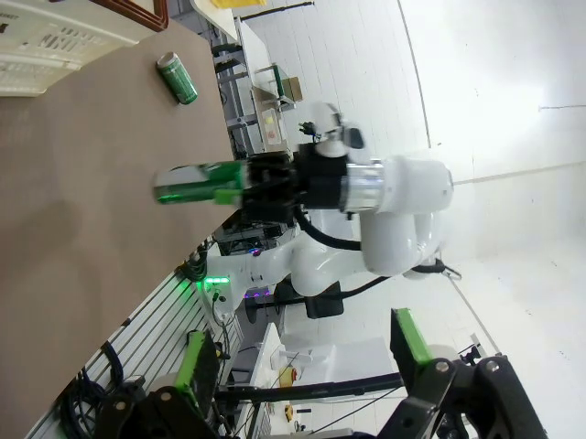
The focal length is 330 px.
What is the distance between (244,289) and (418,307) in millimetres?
3640

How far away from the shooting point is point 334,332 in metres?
4.110

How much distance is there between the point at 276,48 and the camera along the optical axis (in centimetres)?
414.7

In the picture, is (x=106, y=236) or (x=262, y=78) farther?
(x=262, y=78)

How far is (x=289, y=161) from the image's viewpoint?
470 mm

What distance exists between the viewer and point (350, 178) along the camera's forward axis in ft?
1.439

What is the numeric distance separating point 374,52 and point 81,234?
4.555 metres

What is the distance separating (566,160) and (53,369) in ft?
19.888

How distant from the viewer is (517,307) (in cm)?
337.0

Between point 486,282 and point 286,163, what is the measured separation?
4.609 meters

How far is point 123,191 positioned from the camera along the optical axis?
1.663 feet

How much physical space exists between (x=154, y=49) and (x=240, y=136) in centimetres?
366.8

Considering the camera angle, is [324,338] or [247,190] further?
[324,338]

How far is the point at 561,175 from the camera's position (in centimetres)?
406.9

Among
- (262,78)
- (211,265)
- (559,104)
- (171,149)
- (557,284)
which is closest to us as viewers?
(171,149)

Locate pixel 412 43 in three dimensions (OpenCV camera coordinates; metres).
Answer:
(1.628, -2.508, 3.908)

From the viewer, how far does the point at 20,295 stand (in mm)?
272

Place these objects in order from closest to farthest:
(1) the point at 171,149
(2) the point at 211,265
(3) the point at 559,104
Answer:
(1) the point at 171,149, (2) the point at 211,265, (3) the point at 559,104

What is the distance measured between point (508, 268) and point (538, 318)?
1.261 meters

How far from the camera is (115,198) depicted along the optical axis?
0.484 meters

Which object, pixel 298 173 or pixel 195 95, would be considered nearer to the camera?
pixel 298 173

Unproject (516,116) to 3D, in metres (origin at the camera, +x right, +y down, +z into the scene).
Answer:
(3.301, -1.611, 3.966)

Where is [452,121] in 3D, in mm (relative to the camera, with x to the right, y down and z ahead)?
(2243, -1473, 4185)
